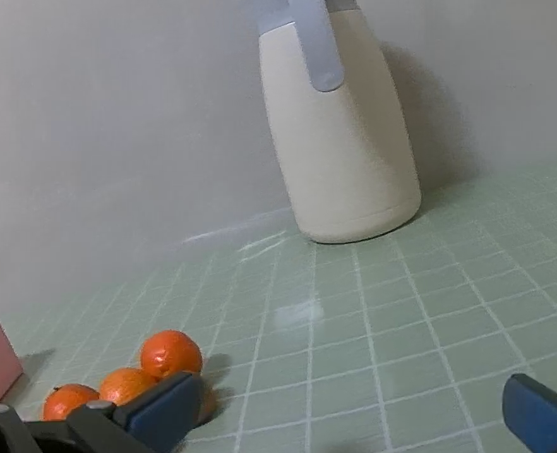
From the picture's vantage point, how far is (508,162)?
507 millimetres

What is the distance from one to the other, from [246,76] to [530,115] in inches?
13.21

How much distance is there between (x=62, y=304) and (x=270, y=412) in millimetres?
412

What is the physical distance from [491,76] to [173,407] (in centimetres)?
51.0

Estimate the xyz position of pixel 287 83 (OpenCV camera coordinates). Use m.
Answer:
(0.005, -0.125, 0.398)

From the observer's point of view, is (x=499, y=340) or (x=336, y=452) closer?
(x=336, y=452)

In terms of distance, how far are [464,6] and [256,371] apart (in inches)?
17.75

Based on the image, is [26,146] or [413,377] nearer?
[413,377]

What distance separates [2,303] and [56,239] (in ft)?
0.569

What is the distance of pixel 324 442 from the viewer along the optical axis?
194 millimetres

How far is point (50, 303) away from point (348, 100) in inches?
17.61

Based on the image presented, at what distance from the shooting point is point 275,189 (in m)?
0.555

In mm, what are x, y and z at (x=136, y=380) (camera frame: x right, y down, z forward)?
(-78, 80, 235)

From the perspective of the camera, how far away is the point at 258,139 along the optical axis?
21.34 inches

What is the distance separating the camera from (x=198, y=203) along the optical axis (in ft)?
1.877

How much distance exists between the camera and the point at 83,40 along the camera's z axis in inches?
21.04

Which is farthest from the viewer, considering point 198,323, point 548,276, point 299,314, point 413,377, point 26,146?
point 26,146

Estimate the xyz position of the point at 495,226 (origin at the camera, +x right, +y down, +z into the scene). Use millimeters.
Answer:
(180, -2, 362)

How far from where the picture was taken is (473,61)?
0.483 m

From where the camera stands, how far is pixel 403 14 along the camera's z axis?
48.0cm

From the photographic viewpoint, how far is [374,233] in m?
0.419

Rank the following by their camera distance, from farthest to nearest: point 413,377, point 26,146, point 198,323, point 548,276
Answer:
point 26,146 > point 198,323 > point 548,276 > point 413,377

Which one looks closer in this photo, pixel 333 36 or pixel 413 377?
pixel 413 377
